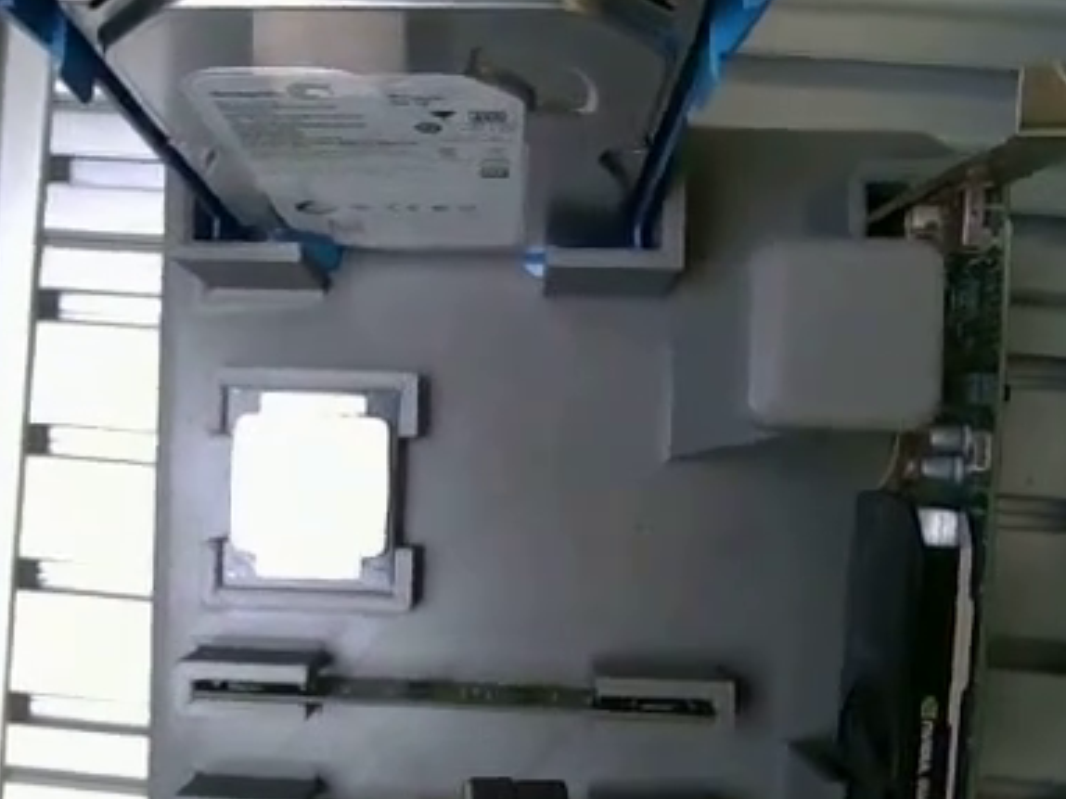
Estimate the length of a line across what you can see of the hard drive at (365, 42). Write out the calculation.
Real span: about 11.0 cm
Endpoints: (44, 40), (735, 46)
Span in pixels = sqrt((735 - 44)^2 + (46 - 40)^2) = 691 px
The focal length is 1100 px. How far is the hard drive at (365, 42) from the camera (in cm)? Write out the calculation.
Depth = focal length * real span / span in pixels = 1100 * 11.0 / 691 = 17.5 cm
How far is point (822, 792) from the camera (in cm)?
26.8
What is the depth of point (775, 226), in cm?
29.9
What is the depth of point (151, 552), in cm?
31.5
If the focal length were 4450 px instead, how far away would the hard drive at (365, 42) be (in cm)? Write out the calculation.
Depth = focal length * real span / span in pixels = 4450 * 11.0 / 691 = 70.8 cm
